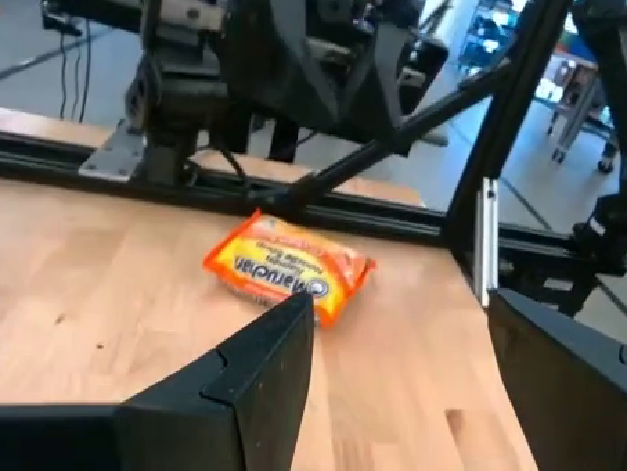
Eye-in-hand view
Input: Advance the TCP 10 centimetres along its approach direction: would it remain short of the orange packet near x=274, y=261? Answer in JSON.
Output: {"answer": true}
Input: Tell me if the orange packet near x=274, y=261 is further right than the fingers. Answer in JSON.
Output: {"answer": false}
